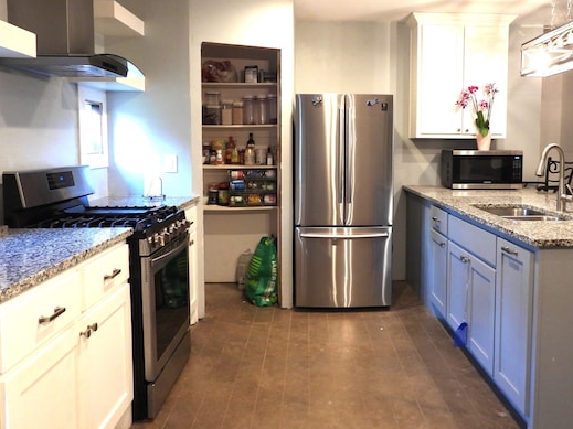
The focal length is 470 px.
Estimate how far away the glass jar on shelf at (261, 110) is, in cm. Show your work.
Edge pixels: (260, 95), (261, 124)
True span ≈ 25.2 cm
Span in pixels = sqrt((261 - 260)^2 + (124 - 95)^2) = 29 px
Distance = focal length * true span / span in pixels = 470 * 25.2 / 29 = 408.4 cm
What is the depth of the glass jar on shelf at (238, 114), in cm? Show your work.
Edge pixels: (237, 101), (238, 124)
True span ≈ 20.0 cm
Span in pixels = sqrt((238 - 237)^2 + (124 - 101)^2) = 23 px
Distance = focal length * true span / span in pixels = 470 * 20.0 / 23 = 408.7 cm
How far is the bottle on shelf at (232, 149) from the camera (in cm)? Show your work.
Edge pixels: (231, 135), (232, 164)
True span ≈ 24.7 cm
Span in pixels = sqrt((232 - 231)^2 + (164 - 135)^2) = 29 px
Distance = focal length * true span / span in pixels = 470 * 24.7 / 29 = 400.3 cm
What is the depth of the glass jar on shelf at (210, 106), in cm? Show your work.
Edge pixels: (211, 92), (211, 125)
True span ≈ 27.9 cm
Span in pixels = 125 - 92 = 33 px
Distance = focal length * true span / span in pixels = 470 * 27.9 / 33 = 397.4 cm
